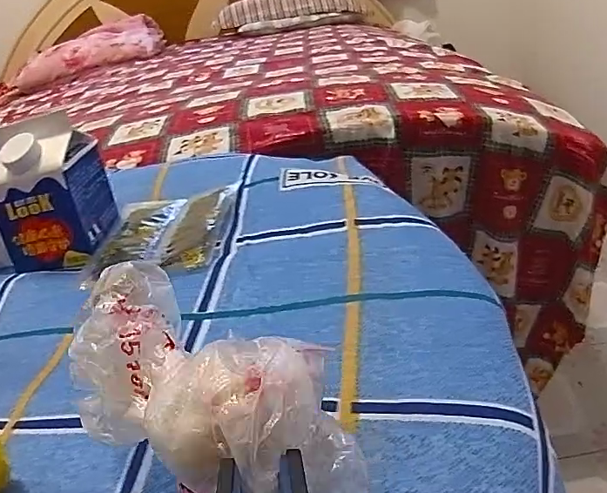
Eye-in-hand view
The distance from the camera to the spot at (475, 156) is 607 millimeters.
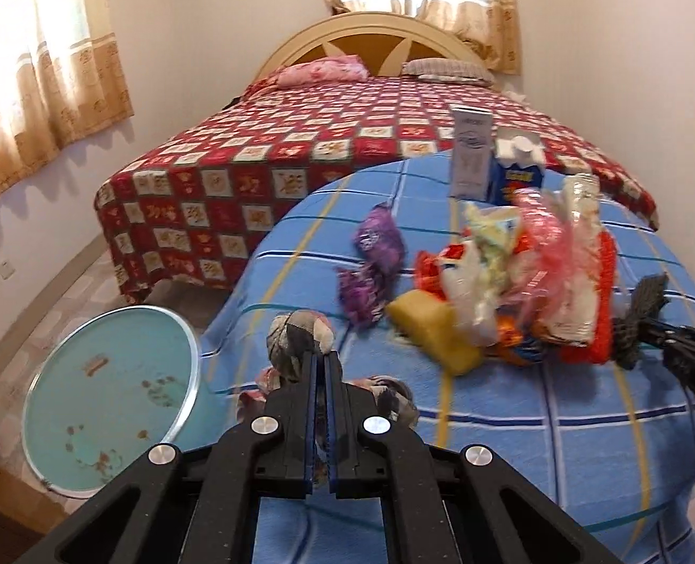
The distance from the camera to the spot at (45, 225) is 1153 millimeters.
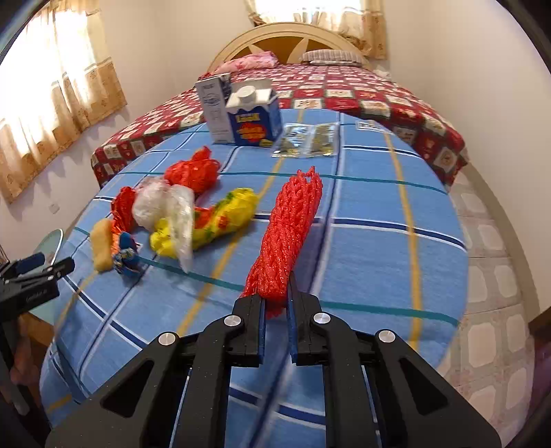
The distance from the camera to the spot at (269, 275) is 110 millimeters.
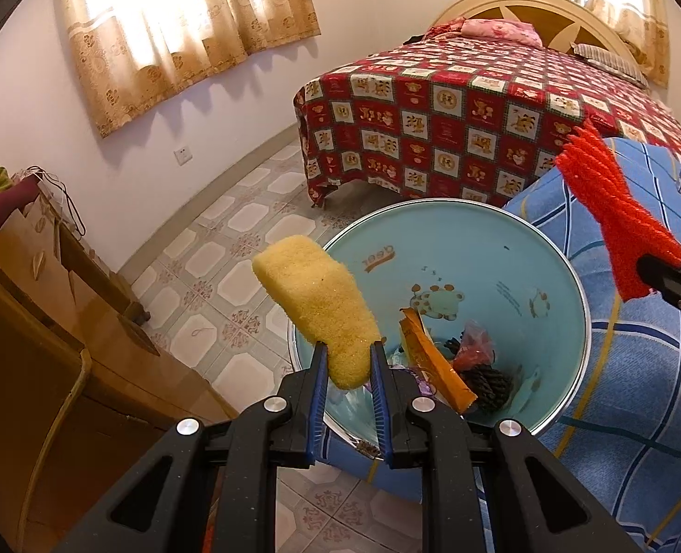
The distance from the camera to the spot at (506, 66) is 647 millimeters.
